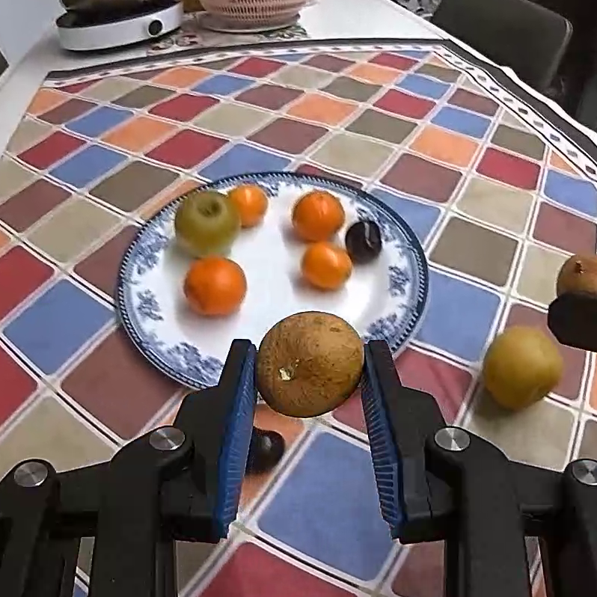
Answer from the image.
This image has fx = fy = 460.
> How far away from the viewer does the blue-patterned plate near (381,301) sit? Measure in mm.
301 millimetres.
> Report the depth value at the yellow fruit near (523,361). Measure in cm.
23 centimetres.
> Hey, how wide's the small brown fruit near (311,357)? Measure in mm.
26 millimetres.
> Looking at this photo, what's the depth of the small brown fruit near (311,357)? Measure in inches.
4 inches.
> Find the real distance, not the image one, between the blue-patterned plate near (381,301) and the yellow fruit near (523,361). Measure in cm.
10 centimetres.
